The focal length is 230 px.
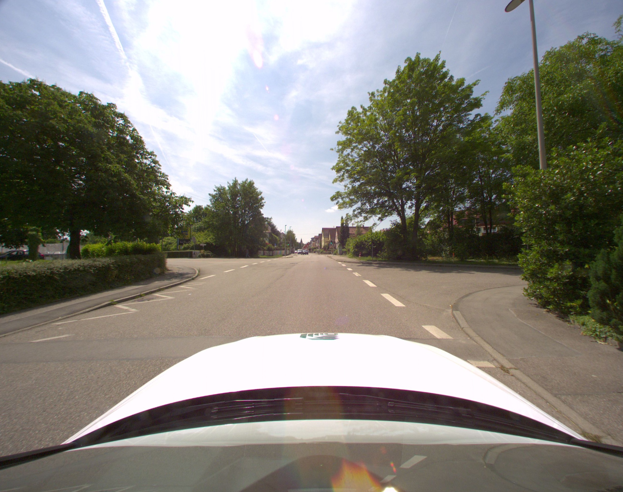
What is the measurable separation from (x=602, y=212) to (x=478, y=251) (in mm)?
21351

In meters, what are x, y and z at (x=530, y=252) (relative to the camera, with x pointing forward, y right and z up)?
(4.80, 4.42, -0.16)

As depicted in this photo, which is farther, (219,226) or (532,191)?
(219,226)

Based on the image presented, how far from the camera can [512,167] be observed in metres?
5.08

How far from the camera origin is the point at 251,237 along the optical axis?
42916 millimetres

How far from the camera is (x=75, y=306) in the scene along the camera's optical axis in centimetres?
630

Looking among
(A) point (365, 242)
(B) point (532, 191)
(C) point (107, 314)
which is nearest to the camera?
(B) point (532, 191)

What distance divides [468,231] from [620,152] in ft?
73.8

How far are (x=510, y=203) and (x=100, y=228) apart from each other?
16581mm

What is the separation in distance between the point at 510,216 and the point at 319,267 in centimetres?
1324

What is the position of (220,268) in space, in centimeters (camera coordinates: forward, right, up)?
(1817, -746, -181)

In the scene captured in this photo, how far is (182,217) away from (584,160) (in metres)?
16.6

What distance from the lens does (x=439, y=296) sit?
710 cm

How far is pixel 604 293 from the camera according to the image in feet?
10.6

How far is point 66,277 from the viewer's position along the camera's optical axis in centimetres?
701

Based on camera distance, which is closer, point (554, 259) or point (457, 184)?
point (554, 259)

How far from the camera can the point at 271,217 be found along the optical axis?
4435cm

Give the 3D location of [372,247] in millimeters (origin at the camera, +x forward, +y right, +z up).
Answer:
(28163, 6829, -387)

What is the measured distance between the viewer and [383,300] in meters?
6.60

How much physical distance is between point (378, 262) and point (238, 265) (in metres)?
12.1

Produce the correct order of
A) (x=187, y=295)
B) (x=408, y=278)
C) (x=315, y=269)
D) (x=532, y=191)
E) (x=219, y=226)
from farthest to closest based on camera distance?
(x=219, y=226), (x=315, y=269), (x=408, y=278), (x=187, y=295), (x=532, y=191)

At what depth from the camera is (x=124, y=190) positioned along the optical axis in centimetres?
1119

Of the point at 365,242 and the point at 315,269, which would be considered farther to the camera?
the point at 365,242
